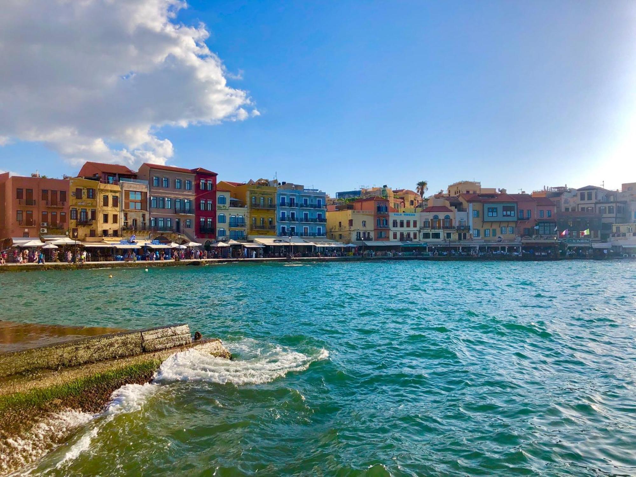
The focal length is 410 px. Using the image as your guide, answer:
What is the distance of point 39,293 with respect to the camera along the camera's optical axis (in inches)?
768

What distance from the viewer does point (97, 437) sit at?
198 inches

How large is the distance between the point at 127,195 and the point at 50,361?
1711 inches

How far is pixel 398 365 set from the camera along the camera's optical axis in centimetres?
857

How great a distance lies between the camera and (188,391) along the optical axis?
649 cm

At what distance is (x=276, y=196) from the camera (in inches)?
2264

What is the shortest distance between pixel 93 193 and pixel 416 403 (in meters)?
44.4

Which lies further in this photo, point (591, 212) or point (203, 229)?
point (591, 212)

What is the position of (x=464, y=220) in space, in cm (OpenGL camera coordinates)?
(2265, 282, -6338)

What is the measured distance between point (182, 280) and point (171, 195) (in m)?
25.1

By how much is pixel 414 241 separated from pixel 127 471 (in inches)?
2427

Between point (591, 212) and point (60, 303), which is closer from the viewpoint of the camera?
point (60, 303)

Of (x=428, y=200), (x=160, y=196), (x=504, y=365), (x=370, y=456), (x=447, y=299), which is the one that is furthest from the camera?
(x=428, y=200)

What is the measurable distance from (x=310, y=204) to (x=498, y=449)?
55.6 meters

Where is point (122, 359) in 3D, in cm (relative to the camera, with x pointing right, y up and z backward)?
(-313, -193, -657)

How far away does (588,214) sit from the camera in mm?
65000

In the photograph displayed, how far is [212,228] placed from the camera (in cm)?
5122

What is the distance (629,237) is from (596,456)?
7085 cm

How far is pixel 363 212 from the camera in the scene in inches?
2442

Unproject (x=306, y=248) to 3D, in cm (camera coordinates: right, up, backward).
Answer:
(-160, -142, -5653)

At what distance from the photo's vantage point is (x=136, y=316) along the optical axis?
13.3m

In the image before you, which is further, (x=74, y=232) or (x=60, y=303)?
(x=74, y=232)

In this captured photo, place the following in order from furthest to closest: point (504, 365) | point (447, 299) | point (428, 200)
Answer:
point (428, 200) > point (447, 299) > point (504, 365)
